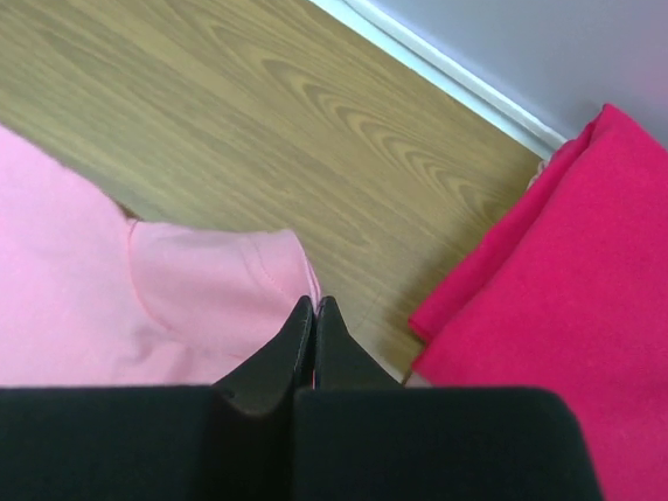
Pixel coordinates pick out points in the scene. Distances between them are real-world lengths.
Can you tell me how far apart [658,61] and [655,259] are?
0.118 metres

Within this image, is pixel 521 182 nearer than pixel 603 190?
No

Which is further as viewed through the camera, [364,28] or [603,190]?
[364,28]

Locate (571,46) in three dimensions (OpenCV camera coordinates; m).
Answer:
(0.154, -0.132, 0.292)

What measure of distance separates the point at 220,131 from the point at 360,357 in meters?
0.267

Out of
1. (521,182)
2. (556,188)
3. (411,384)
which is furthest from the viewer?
(521,182)

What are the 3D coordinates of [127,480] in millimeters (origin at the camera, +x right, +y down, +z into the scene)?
(-14, 15, 30)

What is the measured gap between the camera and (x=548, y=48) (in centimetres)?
30.4

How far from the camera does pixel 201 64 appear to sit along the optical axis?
33.1cm

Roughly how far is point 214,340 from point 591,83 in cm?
30.3

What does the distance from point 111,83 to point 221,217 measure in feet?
0.407

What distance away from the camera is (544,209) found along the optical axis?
0.268m

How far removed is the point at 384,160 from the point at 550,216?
0.405ft

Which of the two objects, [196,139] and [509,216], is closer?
[509,216]

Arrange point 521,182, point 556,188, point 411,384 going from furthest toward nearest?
point 521,182, point 411,384, point 556,188

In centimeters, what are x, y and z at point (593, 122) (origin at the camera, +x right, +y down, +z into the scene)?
(17.8, -8.8, 30.9)

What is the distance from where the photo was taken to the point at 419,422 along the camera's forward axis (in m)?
0.033

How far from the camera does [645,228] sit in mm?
274

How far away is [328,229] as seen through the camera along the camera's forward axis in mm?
323

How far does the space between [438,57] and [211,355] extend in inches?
10.94

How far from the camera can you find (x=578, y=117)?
340mm

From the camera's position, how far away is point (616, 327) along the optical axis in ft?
0.838

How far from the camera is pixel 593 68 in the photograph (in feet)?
0.971
